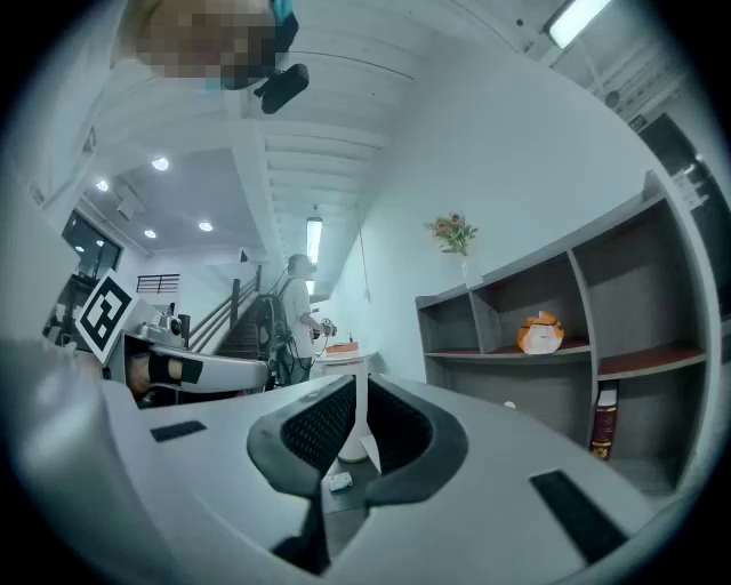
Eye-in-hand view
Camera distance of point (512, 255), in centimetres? approx. 46.5 cm
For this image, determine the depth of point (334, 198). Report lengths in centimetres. approx. 218.6 cm
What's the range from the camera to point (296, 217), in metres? approx. 2.421 m
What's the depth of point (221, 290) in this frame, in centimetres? approx. 395.8 cm
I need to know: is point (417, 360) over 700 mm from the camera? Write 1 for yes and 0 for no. 1
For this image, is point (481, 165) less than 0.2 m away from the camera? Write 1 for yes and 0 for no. 0
